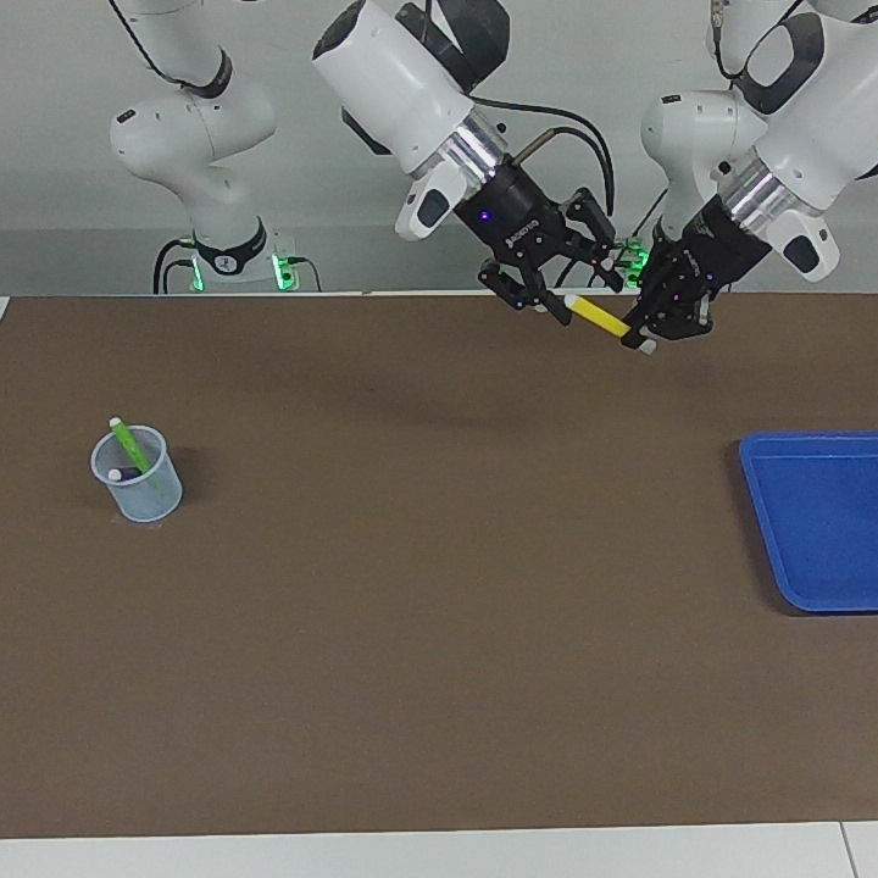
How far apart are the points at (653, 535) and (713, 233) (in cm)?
44.0
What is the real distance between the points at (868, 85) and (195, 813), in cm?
91.7
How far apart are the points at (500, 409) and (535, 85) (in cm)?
89.0
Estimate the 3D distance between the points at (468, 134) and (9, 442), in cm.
80.7
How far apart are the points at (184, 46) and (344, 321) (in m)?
0.432
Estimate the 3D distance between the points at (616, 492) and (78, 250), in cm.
159.8
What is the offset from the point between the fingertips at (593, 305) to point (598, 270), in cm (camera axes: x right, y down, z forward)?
-0.2, -2.7, -4.2
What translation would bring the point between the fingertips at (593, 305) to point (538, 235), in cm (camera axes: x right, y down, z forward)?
-6.2, -5.5, -6.0
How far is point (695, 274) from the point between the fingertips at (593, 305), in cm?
10.5
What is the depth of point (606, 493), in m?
1.025
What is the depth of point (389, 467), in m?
1.045
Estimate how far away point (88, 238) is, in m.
1.889
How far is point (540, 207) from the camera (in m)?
0.701
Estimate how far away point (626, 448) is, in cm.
107.2
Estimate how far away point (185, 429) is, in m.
1.073
